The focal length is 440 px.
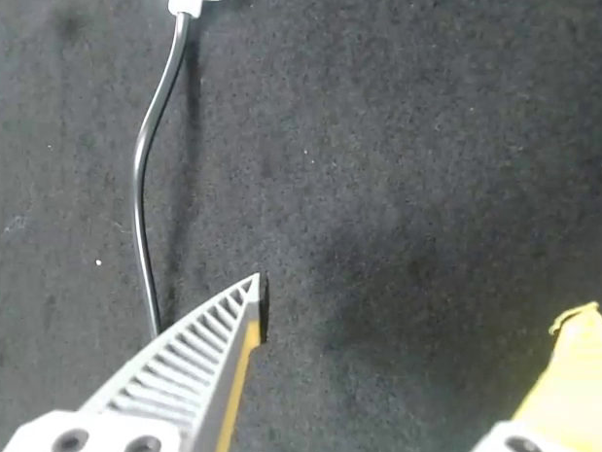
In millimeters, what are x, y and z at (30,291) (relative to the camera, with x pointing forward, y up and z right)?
(186, -28, -115)

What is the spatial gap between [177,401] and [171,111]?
118 mm

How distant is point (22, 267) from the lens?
0.617ft

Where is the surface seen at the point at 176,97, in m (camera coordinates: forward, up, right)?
(0.168, 0.049, -0.048)

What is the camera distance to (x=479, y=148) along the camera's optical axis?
131 mm

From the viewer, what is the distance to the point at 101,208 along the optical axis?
0.176 meters

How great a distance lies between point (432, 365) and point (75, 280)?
13.9cm

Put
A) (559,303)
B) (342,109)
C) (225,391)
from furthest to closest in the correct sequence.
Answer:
(342,109) → (559,303) → (225,391)

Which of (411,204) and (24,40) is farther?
(24,40)

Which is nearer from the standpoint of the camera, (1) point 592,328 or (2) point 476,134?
(1) point 592,328

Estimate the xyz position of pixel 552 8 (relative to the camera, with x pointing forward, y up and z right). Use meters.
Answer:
(0.127, 0.062, 0.072)

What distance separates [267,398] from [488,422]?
6.6cm

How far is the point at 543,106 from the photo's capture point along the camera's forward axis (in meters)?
0.126

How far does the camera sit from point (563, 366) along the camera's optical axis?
85 millimetres

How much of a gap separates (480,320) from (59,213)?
0.541 ft

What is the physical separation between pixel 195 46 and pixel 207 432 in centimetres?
13.8

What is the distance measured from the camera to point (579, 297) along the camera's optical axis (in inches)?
4.73

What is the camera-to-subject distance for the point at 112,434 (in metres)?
0.072

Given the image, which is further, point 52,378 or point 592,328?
point 52,378

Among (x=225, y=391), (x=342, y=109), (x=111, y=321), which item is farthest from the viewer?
(x=111, y=321)

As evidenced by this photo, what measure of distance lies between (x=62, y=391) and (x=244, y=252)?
0.097m

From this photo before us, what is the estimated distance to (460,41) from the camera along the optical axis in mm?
135

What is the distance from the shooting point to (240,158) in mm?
156
